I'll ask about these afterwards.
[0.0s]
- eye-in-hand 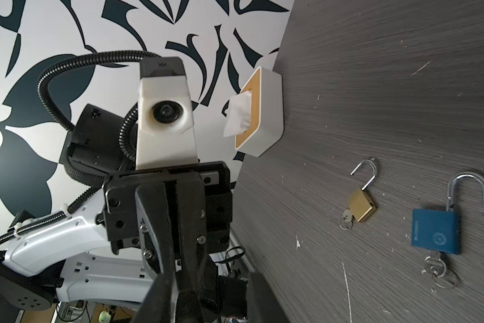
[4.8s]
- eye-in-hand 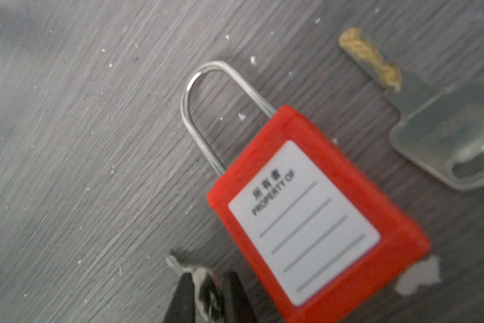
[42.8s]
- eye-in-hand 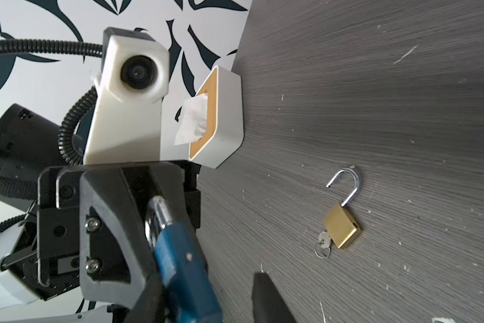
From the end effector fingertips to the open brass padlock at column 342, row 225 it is 22.1 cm.
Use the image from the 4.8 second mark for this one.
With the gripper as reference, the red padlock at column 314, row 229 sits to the right.
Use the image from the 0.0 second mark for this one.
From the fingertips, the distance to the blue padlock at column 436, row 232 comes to 26.8 cm.
